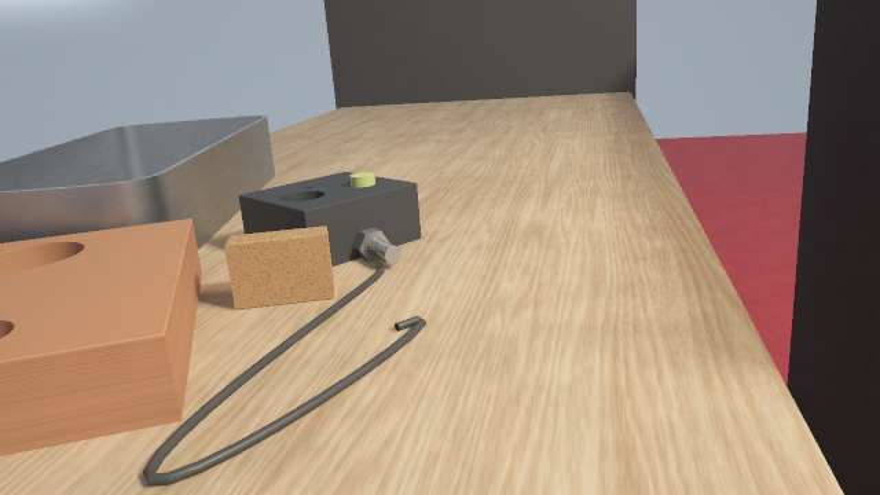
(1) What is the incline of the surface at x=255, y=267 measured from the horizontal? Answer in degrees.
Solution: 90°.
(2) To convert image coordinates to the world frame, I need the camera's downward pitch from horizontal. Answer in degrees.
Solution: 17°.
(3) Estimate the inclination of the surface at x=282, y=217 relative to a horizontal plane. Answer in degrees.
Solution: 90°.
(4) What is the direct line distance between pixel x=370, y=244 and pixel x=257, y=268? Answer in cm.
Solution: 8.6 cm.
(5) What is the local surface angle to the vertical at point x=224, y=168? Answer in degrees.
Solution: 0°.
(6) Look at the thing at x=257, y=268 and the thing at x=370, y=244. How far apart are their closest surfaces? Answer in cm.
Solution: 3.7 cm.
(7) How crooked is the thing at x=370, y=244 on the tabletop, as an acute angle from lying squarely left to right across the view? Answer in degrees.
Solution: 60°.
